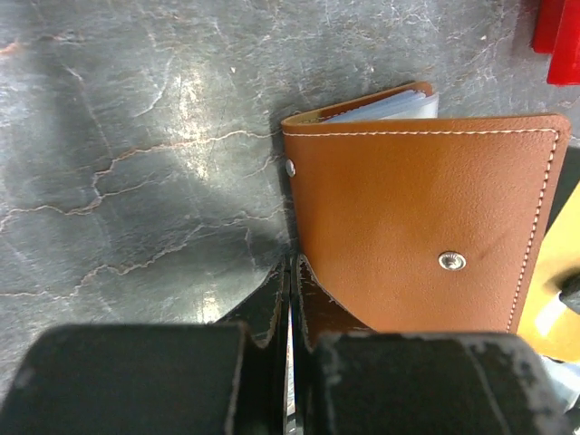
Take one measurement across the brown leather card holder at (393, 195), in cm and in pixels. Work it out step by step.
Actual span ≈ 8.1 cm
Edges: (291, 180), (540, 240)
Span in pixels = √((540 - 291)² + (240 - 180)²) = 256 px
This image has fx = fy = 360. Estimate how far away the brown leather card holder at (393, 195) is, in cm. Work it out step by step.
Distance from the camera = focal length · actual span / span in pixels = 360 · 8.1 / 256 = 11.4 cm
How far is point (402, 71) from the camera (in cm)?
14.7
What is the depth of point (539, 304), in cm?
12.5
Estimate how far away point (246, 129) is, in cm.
12.0
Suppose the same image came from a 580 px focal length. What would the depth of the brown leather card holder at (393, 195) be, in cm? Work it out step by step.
Distance from the camera = focal length · actual span / span in pixels = 580 · 8.1 / 256 = 18.4 cm
